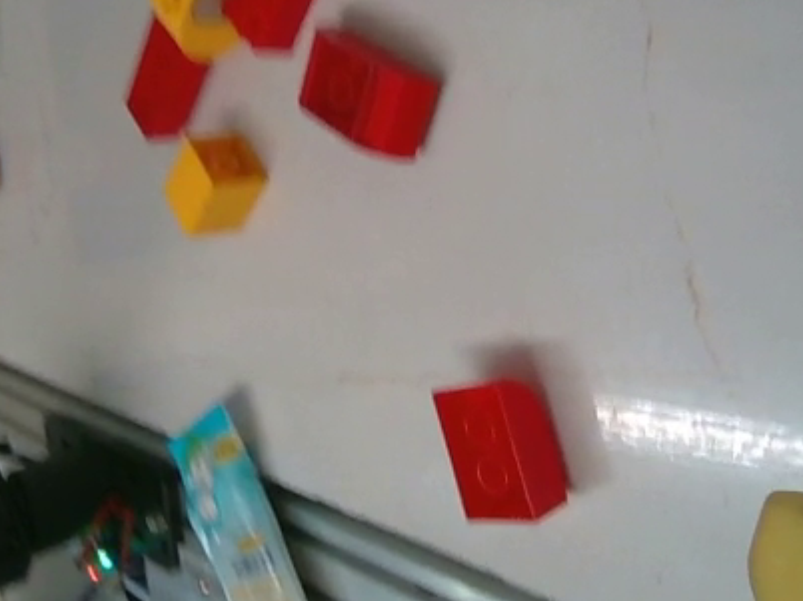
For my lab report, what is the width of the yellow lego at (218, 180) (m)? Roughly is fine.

Approx. 0.05 metres.

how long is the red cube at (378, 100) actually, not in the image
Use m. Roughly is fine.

Approx. 0.06 metres.

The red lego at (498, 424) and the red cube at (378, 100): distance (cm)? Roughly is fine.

Approx. 12 centimetres.

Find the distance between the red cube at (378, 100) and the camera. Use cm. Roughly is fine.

Approx. 29 centimetres.

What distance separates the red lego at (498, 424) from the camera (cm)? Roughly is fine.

Approx. 26 centimetres.

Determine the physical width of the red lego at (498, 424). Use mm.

Approx. 38 millimetres.

